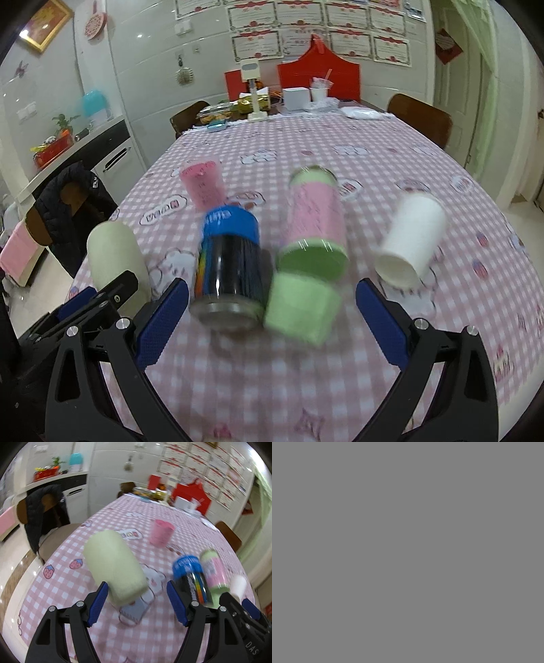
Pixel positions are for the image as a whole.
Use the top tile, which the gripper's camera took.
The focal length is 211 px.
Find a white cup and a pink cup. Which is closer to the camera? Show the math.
White cup: at (409, 238), depth ≈ 16.6 cm
Pink cup: at (203, 185), depth ≈ 28.8 cm
Depths: 16.6 < 28.8
Closer to the camera: white cup
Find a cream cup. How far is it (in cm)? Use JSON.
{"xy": [116, 258], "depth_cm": 17.7}
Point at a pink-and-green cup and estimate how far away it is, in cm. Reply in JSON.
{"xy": [314, 225], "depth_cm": 18.1}
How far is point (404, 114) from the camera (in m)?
0.715
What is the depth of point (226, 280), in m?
0.152
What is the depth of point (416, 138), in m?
0.476
